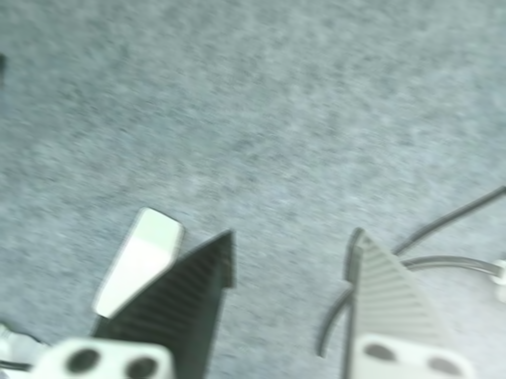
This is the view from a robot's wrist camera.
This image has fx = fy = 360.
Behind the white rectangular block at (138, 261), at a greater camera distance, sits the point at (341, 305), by 42 mm.
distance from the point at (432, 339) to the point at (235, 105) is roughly 102 mm
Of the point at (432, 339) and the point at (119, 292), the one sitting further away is the point at (119, 292).
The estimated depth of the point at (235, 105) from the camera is 143 mm.
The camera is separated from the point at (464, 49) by 135 mm.
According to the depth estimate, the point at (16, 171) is 156 mm from the camera.
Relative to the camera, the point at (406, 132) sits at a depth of 149 mm.
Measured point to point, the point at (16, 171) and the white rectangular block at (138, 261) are 68 mm apart.
